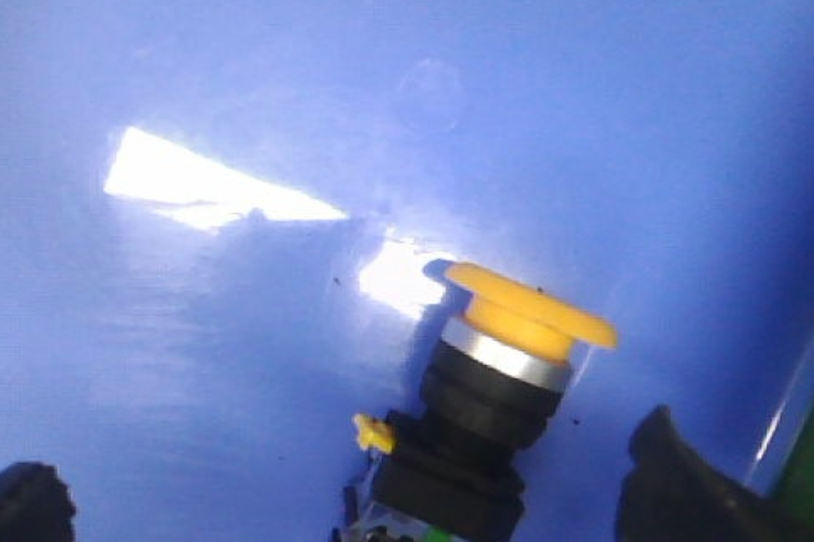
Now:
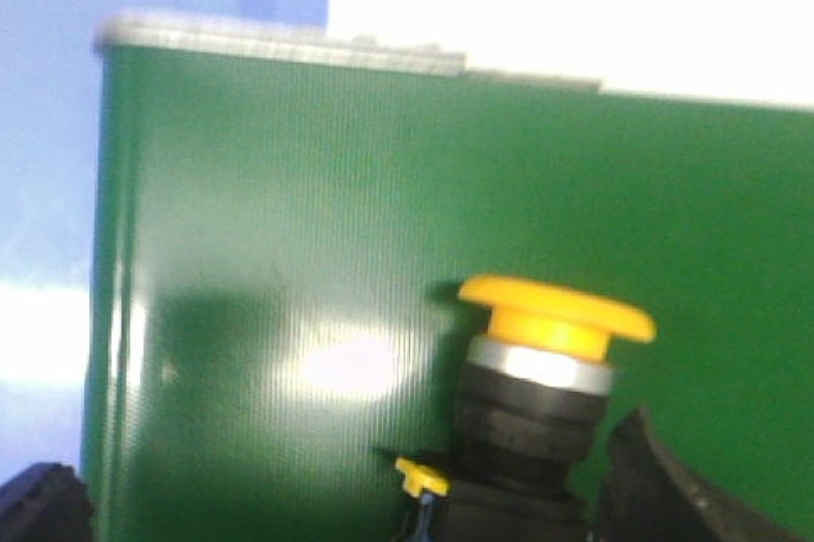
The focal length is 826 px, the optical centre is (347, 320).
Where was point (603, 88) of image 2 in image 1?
out of view
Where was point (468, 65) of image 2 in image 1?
out of view
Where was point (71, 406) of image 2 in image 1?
[656, 276]
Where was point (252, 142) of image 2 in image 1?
out of view
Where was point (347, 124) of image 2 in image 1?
out of view
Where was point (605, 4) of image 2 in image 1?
out of view
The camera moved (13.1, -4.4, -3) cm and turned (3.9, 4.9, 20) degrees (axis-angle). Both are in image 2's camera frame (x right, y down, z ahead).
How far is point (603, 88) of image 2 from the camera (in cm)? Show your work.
In image 1: out of view, so can't triangulate
Depth ≈ 19.3 cm
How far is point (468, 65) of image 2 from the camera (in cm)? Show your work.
In image 1: out of view, so can't triangulate
Depth ≈ 18.7 cm
